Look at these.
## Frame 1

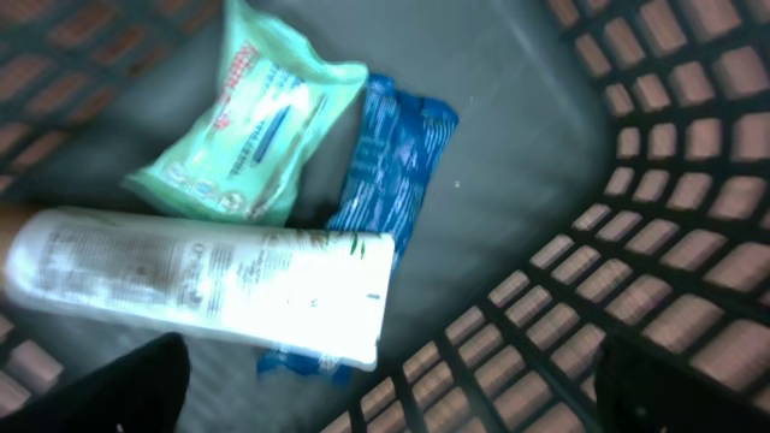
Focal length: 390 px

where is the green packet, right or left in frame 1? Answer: left
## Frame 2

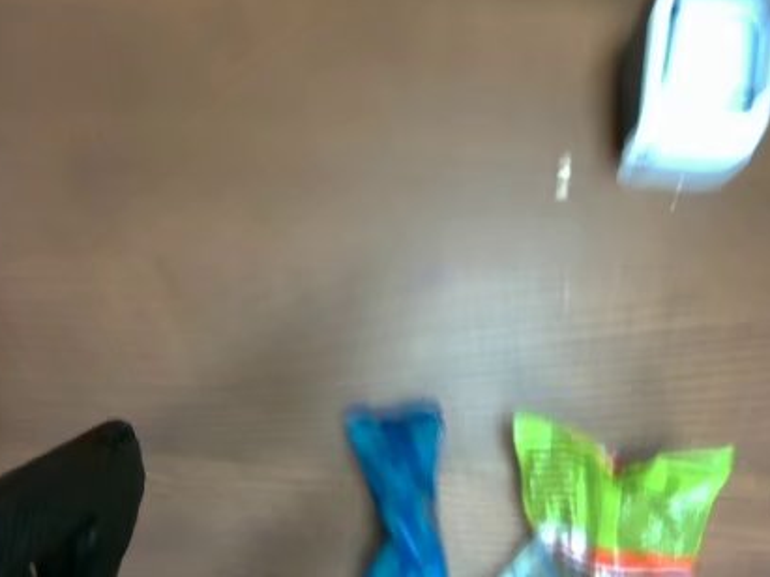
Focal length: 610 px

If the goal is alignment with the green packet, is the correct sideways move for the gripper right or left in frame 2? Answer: right
